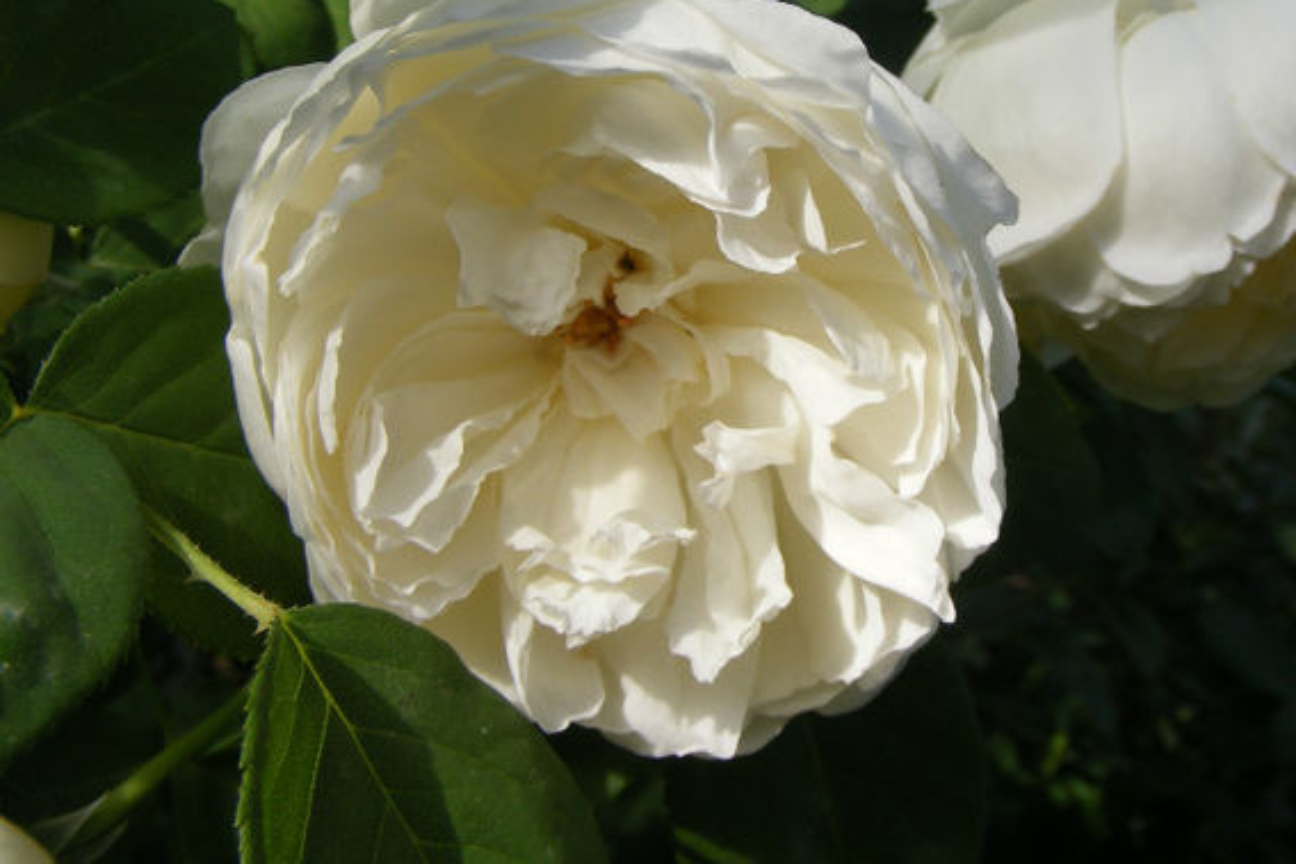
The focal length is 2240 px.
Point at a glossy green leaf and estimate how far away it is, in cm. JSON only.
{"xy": [179, 438], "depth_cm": 25.5}
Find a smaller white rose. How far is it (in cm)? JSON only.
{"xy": [1215, 133], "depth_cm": 28.7}
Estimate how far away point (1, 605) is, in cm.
23.0
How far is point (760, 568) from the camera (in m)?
0.263
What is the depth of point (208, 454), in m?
0.256
